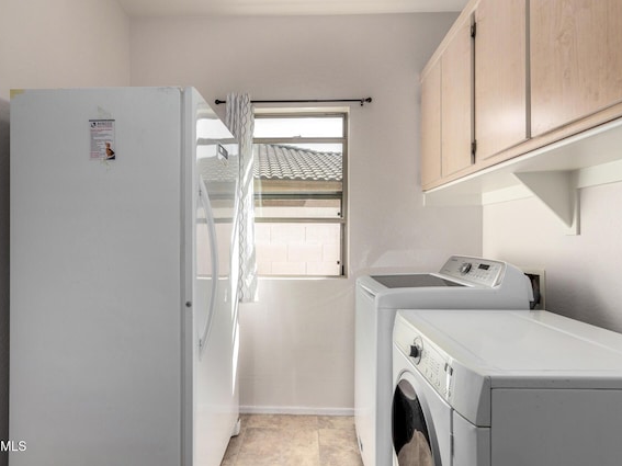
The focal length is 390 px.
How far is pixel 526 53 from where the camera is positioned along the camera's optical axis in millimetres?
1331

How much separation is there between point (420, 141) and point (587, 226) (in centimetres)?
128

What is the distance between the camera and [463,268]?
2.11m

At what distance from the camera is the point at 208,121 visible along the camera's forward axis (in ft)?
5.57

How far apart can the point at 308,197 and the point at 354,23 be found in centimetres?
123

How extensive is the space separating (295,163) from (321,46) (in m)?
0.82

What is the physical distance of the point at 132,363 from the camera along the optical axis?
148 cm

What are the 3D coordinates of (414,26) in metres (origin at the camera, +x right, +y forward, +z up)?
(0.70, 2.67, 1.40)

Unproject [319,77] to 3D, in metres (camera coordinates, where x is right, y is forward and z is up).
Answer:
(0.06, 2.69, 1.07)

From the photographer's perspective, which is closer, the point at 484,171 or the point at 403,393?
the point at 403,393

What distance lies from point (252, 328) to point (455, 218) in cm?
158

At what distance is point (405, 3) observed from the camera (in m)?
2.55

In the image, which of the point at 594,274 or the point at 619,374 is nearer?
the point at 619,374

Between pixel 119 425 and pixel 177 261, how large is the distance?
667 mm

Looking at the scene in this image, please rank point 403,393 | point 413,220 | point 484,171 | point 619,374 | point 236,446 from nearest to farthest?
point 619,374 < point 403,393 < point 484,171 < point 236,446 < point 413,220

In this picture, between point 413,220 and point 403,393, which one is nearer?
point 403,393

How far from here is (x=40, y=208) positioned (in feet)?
4.82

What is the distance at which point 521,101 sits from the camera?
1.36 metres

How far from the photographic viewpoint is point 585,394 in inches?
34.1

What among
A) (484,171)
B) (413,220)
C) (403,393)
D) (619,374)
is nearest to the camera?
(619,374)

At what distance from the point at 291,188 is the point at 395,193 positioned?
0.74 m

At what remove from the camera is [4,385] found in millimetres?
1581

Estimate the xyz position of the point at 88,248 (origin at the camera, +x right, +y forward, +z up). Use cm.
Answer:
(-86, 147, -6)
